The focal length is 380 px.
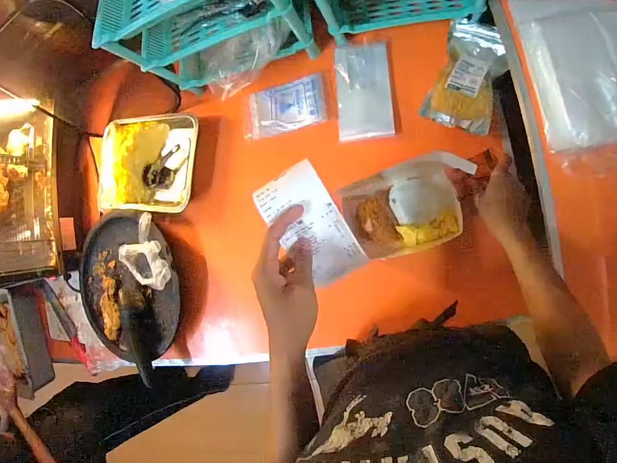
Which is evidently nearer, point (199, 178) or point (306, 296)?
point (306, 296)

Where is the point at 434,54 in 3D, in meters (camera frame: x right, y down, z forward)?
(0.226, -0.343, 0.631)

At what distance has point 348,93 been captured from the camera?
2.245 ft

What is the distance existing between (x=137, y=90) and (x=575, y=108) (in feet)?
3.141

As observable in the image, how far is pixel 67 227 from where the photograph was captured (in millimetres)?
824

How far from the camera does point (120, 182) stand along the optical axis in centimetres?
78.4

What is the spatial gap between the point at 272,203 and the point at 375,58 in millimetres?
418

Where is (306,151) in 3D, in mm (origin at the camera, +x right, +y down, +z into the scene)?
(-7, -151, 701)

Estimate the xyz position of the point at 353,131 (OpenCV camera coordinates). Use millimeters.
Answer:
(81, -188, 684)

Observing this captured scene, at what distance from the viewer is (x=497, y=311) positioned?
0.645 m

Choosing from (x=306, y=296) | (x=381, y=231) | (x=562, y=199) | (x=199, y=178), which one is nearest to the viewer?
(x=306, y=296)

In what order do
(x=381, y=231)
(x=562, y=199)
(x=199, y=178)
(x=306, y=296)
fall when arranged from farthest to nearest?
1. (x=199, y=178)
2. (x=381, y=231)
3. (x=562, y=199)
4. (x=306, y=296)

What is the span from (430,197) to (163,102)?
2.170 ft

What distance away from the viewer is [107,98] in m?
0.852

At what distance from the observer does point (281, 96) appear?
2.370ft

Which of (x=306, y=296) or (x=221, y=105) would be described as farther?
(x=221, y=105)

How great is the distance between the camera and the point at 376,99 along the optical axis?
671 mm

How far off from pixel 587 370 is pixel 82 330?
1.105 metres

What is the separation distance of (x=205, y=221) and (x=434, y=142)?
490mm

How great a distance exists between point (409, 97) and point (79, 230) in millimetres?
914

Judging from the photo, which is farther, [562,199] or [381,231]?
[381,231]

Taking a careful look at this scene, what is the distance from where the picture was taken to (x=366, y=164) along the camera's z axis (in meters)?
0.655

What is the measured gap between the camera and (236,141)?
0.754 meters
